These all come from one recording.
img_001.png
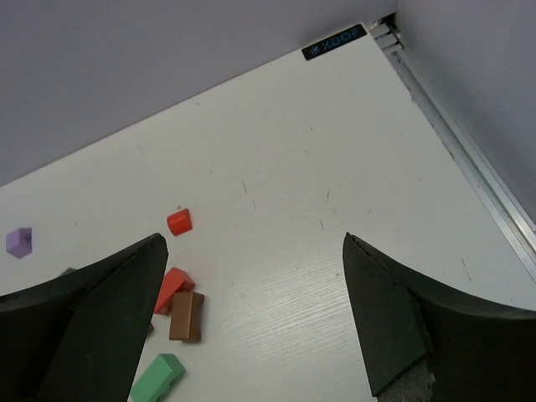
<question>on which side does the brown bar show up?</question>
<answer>Left</answer>
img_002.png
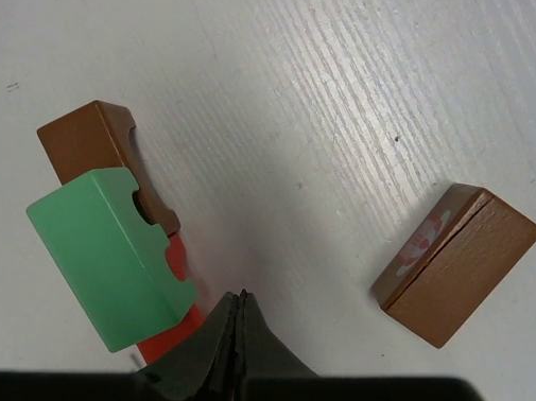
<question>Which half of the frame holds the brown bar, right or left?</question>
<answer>Left</answer>
